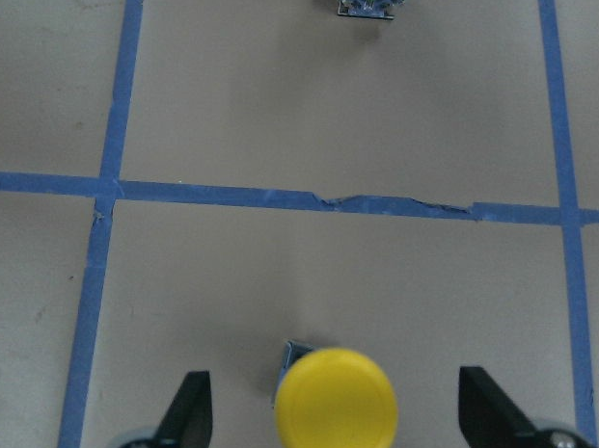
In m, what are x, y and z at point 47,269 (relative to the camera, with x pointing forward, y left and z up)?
(0.217, 0.122, -0.022)

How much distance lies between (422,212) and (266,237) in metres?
0.08

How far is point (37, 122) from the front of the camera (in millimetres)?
232

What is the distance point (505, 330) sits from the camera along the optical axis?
22.0cm

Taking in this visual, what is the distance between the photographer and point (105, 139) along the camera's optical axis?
232mm

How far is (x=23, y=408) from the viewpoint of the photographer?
204 millimetres

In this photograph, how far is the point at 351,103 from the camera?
242 millimetres

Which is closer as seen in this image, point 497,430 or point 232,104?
point 497,430

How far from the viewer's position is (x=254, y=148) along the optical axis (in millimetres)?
234

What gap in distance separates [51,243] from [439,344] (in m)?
0.20

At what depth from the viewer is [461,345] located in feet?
0.71

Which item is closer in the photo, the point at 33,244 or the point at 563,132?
the point at 33,244

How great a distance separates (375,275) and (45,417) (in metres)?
0.17

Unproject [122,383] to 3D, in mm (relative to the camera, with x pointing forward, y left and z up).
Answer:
(208, 82, -74)

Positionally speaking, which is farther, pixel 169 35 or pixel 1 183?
pixel 169 35

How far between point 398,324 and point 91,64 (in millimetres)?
211

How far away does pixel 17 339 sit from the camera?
21.0 cm

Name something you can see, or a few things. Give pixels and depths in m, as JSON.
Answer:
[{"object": "brown paper table", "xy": [307, 280], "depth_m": 0.221}]
